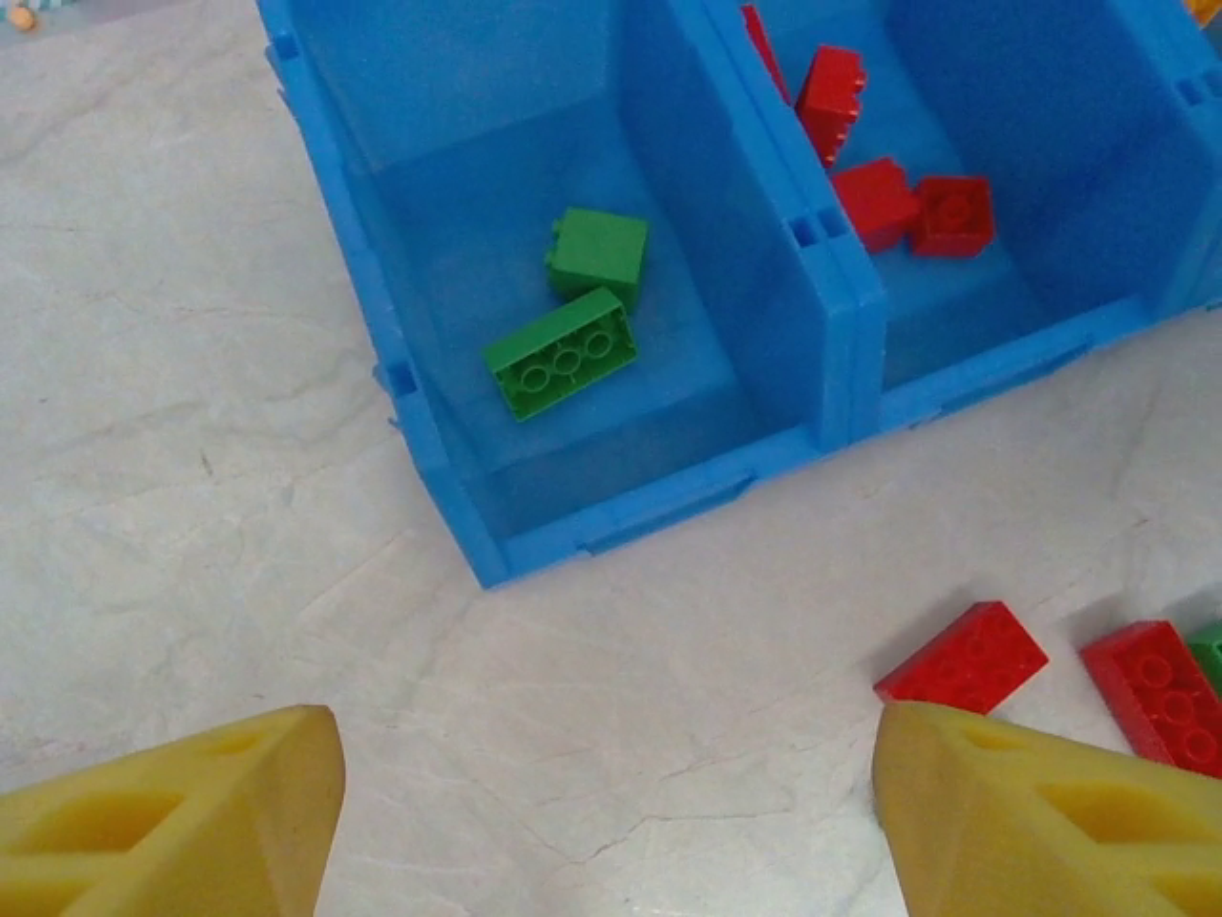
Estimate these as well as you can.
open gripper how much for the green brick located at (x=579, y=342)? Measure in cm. 3.7 cm
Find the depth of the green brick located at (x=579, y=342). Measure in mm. 333 mm
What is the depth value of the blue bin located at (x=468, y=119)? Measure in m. 0.369 m
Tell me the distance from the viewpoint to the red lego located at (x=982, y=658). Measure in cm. 30.8 cm
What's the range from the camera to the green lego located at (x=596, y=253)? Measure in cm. 33.3 cm
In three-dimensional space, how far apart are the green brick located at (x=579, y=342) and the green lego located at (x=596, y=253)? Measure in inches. 1.6 in
